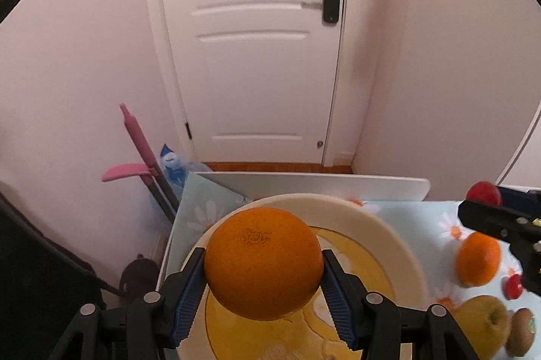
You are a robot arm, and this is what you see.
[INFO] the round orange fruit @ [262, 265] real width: 54 mm
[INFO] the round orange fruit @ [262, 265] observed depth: 92 mm
